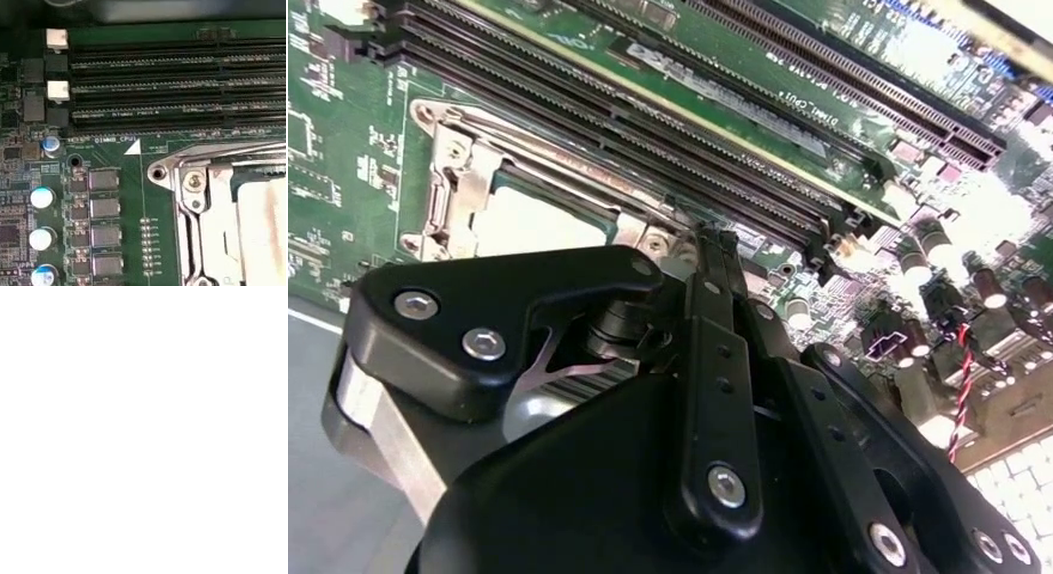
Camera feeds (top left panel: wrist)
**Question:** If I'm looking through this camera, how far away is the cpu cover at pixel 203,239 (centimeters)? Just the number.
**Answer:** 16.7

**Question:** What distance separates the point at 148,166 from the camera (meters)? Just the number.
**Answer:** 0.177

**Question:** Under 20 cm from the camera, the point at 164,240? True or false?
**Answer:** True.

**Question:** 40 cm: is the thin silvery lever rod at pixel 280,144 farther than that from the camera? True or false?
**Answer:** False.

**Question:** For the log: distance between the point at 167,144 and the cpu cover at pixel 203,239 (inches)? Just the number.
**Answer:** 1.5

